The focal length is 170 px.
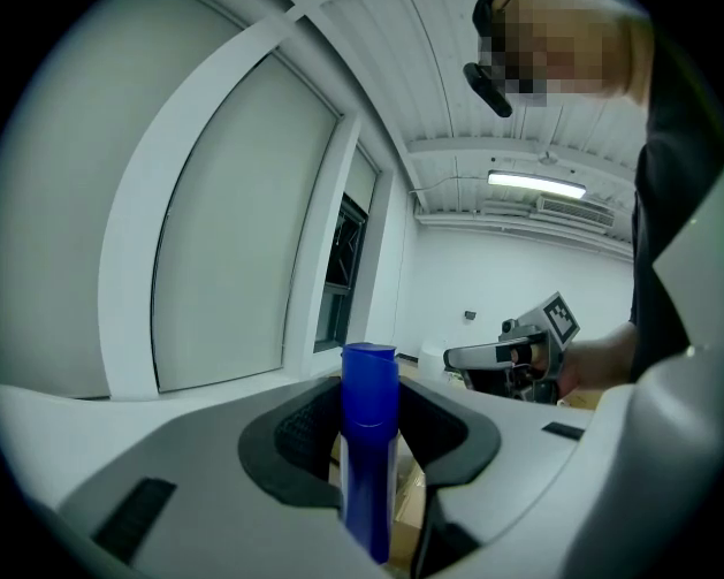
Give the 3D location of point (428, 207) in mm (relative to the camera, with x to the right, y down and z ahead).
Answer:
(1202, -1489, 2863)

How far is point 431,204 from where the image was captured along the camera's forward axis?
9.381 feet

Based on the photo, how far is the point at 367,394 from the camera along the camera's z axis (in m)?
0.086

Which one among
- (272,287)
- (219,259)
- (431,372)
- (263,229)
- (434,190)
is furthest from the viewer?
(434,190)

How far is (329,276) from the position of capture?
72.52 inches

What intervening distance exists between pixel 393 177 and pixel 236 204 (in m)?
1.739

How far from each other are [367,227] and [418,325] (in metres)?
1.918

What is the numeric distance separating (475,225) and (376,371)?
3149 mm

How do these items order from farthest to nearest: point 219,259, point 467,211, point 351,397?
point 467,211 → point 219,259 → point 351,397

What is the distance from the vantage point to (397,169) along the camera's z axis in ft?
6.269

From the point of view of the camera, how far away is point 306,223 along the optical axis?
1.162 meters

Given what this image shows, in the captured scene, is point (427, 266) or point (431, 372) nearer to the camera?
point (431, 372)

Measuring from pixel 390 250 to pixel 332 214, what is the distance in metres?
1.097

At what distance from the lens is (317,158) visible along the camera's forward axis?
113.3 centimetres

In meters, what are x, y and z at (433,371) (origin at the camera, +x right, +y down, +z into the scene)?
(0.987, 1.138, 2.174)

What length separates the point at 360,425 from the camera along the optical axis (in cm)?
8.3

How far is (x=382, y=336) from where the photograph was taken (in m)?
2.277

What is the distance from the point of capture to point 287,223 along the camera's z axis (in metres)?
1.054

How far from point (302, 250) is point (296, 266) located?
11.9 centimetres

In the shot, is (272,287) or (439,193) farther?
(439,193)

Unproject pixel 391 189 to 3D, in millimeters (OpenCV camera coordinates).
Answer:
(345, -1175, 1854)

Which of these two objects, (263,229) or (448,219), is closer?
(263,229)

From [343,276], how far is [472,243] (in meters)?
2.318
